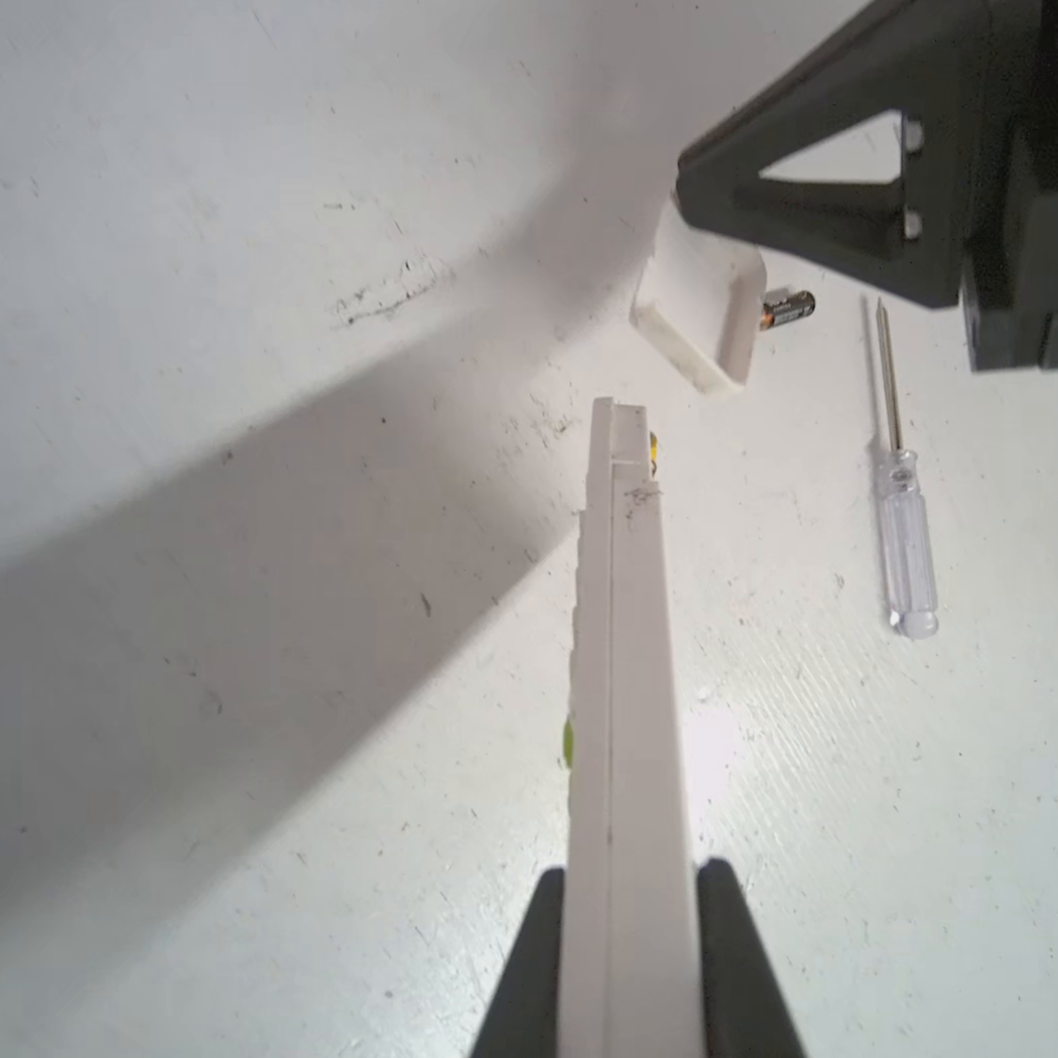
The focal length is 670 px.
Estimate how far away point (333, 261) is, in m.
0.188
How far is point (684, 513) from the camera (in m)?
0.236
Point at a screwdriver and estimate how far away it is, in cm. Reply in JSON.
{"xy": [904, 508], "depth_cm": 29.1}
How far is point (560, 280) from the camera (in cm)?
22.7
